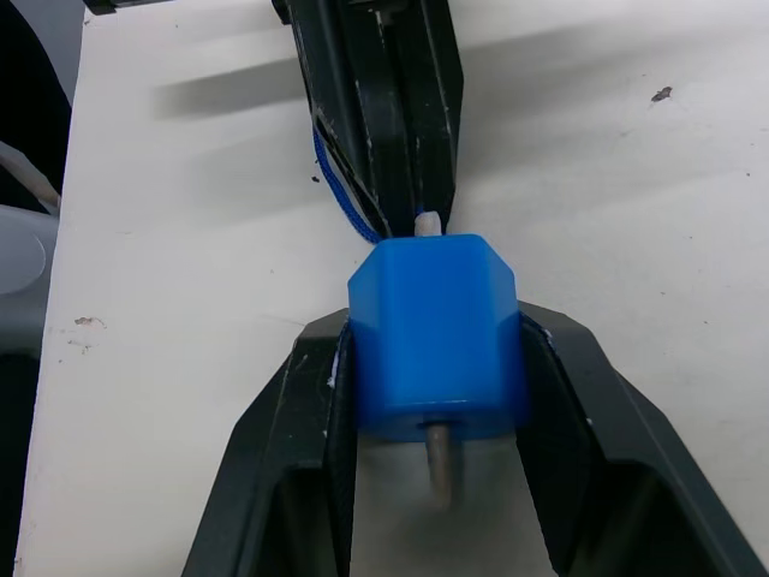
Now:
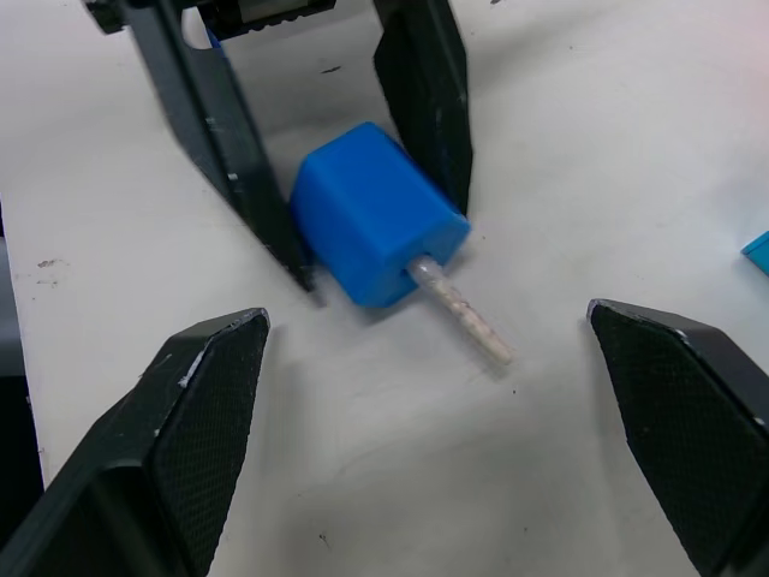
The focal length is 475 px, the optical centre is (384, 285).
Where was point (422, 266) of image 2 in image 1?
moved
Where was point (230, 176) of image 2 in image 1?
moved
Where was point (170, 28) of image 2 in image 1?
moved
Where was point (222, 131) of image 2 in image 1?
moved
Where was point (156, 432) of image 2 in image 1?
on the gripper
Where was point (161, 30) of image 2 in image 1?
moved
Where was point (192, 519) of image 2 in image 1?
on the gripper
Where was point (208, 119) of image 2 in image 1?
moved
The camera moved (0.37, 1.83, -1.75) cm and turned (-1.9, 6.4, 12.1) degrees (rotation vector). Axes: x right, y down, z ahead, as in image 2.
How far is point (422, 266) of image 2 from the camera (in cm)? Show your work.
Match in image 1: it moved, so can't triangulate
Depth by eye ≈ 10.1 cm
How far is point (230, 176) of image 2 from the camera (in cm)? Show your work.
Match in image 1: it moved, so can't triangulate
Depth by eye ≈ 9.5 cm
